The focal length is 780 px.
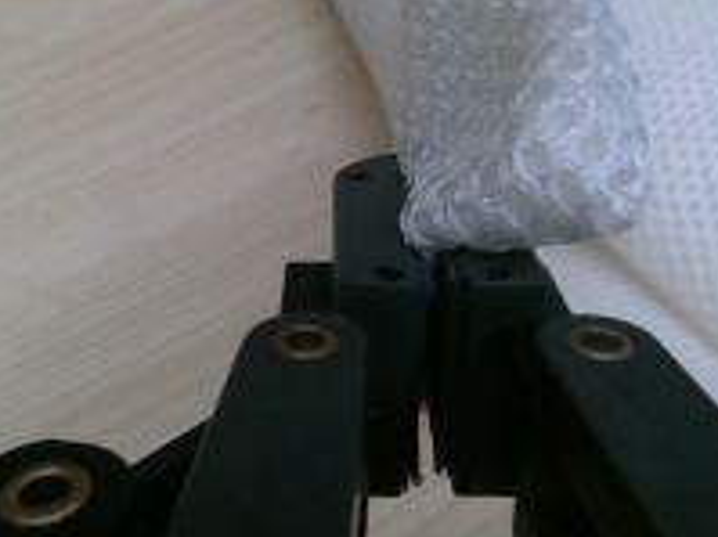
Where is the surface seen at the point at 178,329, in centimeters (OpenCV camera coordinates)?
(-4.3, 1.5, 18.9)

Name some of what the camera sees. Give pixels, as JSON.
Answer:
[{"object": "fabric", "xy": [510, 95]}]

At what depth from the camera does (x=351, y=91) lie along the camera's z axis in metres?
0.223

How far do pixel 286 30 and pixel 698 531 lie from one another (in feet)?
0.651

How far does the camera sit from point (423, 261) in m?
0.094

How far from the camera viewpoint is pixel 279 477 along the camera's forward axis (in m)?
0.060

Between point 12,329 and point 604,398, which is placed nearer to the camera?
point 604,398

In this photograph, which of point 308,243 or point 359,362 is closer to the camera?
point 359,362

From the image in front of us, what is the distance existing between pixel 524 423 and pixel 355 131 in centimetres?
14.6

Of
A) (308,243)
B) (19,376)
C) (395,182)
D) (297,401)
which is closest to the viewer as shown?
(297,401)

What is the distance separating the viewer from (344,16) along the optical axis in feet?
0.716

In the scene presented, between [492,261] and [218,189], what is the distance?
12.5 centimetres

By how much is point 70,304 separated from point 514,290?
0.433 ft

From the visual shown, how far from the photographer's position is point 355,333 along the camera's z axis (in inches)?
3.09

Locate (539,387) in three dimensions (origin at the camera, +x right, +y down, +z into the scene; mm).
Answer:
(18, 12, 77)

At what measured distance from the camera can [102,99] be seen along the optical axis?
0.679 ft

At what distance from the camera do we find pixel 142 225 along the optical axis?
196 millimetres

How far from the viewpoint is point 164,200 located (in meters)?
0.200
